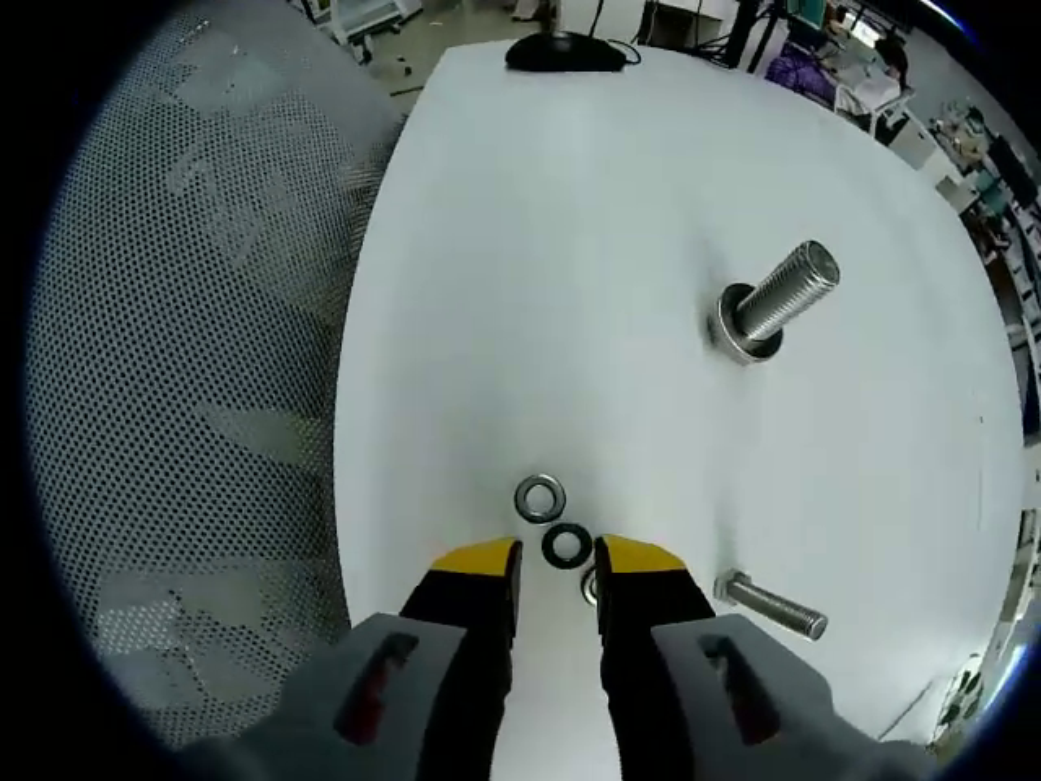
Prompt: Could a parallel gripper set to 1.3 in close around the small metal washer @ (540, 480)?
Response: Yes.

Prompt: Camera-to-small metal washer @ (540, 480) range in inches?
Response: 5.2 in.

